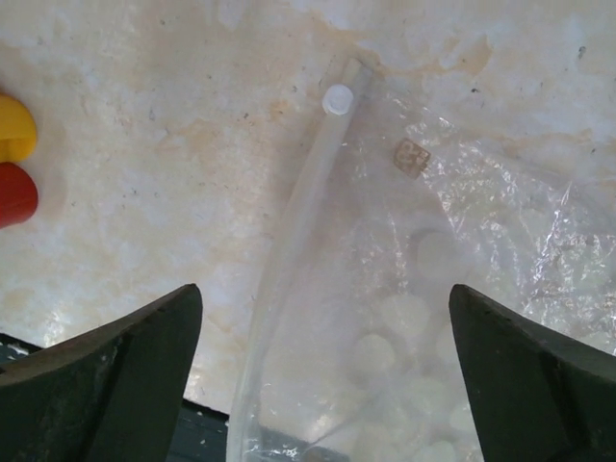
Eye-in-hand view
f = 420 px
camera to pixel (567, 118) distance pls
about 8.9 inches

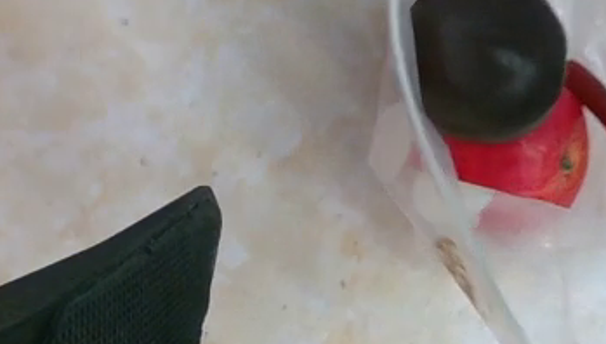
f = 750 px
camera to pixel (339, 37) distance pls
about 14.9 inches

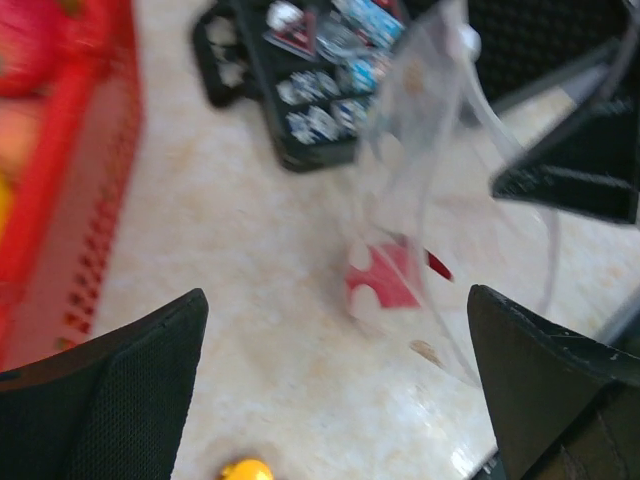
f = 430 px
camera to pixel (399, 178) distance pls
about 11.8 inches

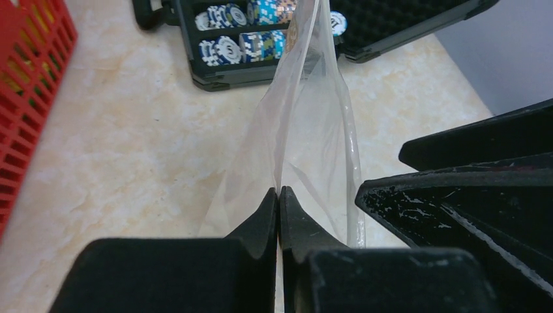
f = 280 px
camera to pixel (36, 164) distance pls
about 12.7 inches

